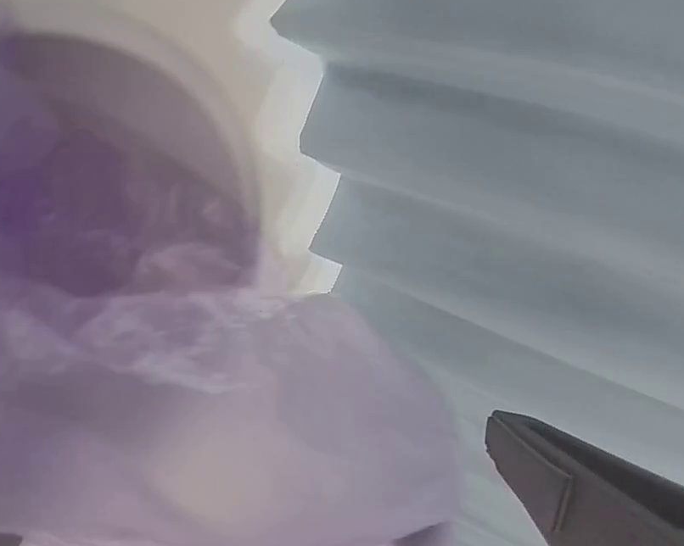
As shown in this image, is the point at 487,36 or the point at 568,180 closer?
the point at 487,36

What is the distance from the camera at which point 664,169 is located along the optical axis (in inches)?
15.79

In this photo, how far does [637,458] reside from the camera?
0.653 metres

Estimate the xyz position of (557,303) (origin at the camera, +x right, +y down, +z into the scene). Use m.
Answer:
(0.299, 0.048, 0.593)

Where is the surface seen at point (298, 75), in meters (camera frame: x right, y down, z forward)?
(-0.055, -0.269, 0.556)

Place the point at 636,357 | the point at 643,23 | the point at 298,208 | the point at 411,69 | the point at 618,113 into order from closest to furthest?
the point at 643,23 → the point at 618,113 → the point at 411,69 → the point at 636,357 → the point at 298,208

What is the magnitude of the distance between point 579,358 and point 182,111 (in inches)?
24.01

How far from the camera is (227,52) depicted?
44.6cm

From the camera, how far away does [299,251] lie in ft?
2.526

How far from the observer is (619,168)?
42.1 cm

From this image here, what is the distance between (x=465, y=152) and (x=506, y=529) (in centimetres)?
107.0

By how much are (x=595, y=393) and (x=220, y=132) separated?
68.5cm

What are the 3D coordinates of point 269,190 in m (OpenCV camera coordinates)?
(-0.106, -0.121, 0.629)

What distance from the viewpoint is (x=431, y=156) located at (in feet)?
1.665

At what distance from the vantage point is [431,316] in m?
0.799

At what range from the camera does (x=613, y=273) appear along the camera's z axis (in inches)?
21.65

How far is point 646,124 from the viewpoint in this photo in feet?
1.249

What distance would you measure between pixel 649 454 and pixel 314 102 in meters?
0.770

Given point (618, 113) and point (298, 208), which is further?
point (298, 208)

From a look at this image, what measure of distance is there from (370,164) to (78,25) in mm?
374

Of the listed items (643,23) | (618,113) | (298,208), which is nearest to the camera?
(643,23)

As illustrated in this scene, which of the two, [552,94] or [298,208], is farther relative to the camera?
[298,208]

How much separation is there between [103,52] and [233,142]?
0.220m
